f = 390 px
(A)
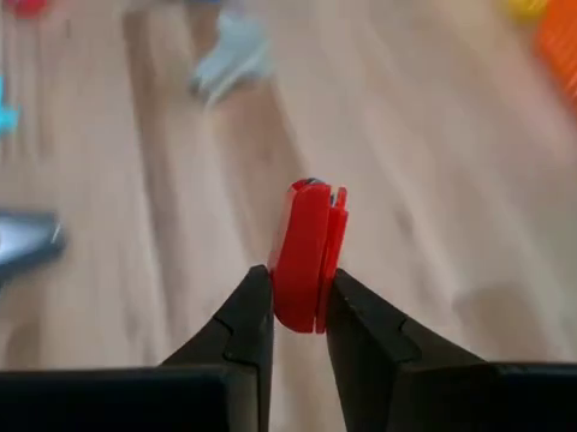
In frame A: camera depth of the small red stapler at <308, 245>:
9.7 cm
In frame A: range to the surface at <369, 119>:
23.6 cm
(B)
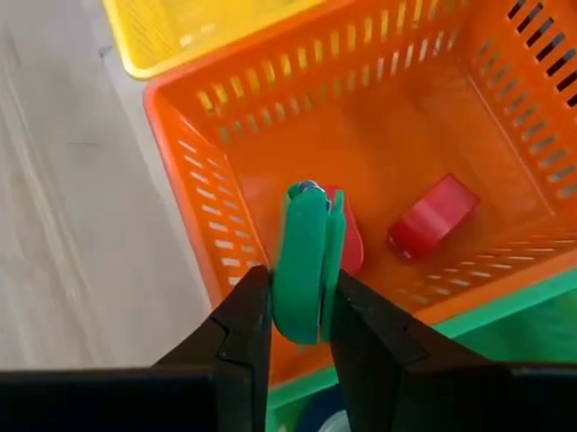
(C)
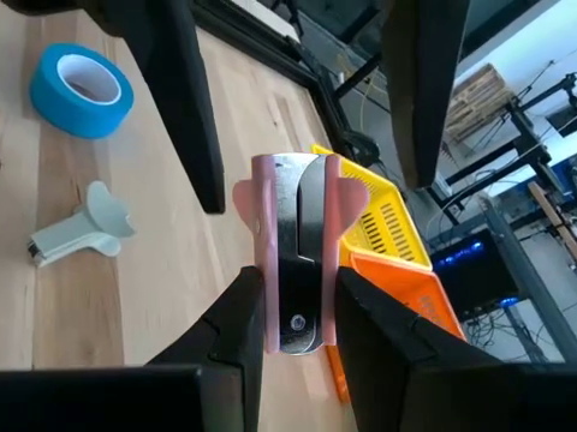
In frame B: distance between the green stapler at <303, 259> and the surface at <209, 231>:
5.3 cm
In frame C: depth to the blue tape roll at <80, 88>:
25.5 cm
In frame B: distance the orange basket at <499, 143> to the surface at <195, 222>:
14.0 cm
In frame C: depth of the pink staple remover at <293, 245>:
10.0 cm
